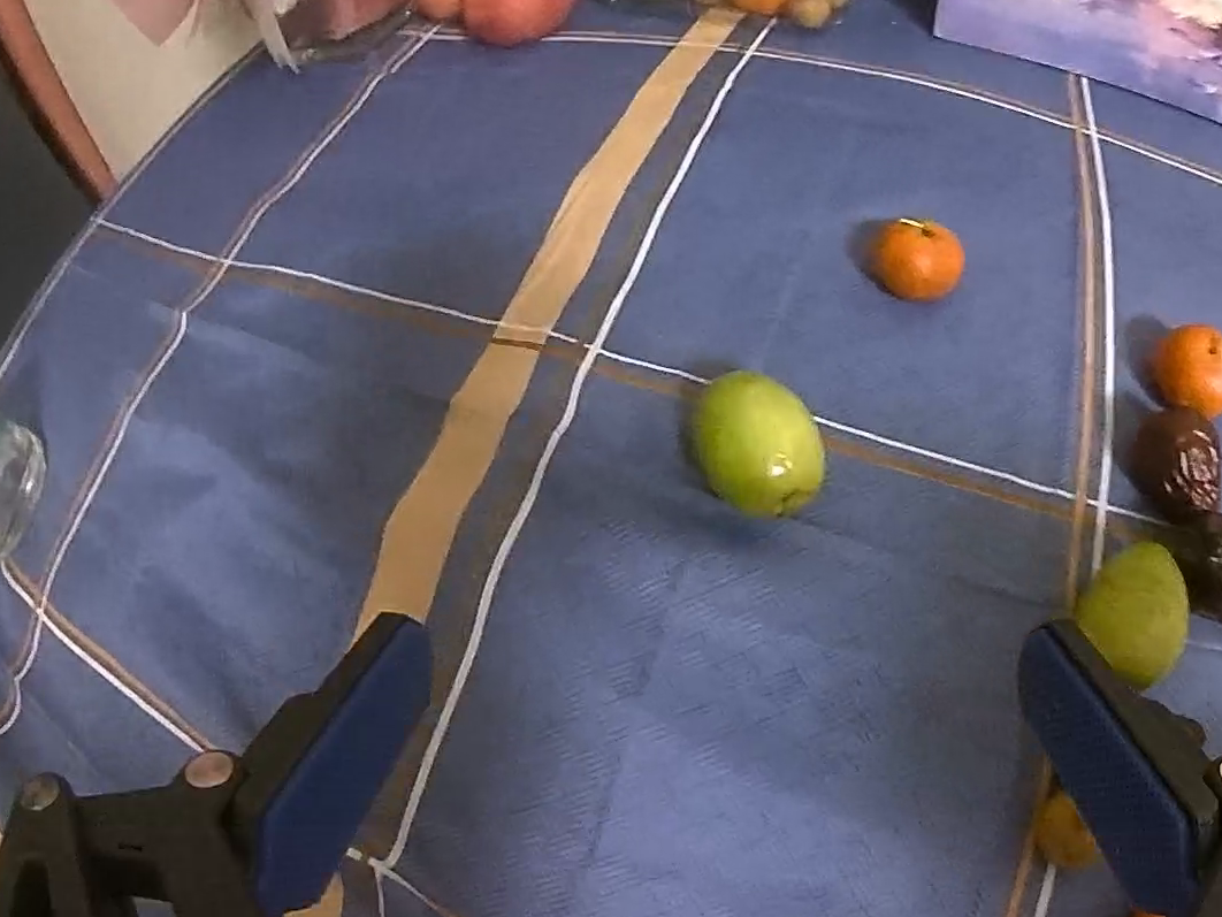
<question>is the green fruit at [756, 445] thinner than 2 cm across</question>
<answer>No</answer>
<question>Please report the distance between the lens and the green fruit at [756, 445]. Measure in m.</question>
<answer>Approx. 0.212 m</answer>
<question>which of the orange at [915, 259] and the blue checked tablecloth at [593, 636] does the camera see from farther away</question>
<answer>The orange</answer>
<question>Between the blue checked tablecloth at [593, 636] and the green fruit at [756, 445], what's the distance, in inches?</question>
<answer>Approx. 3.1 in</answer>
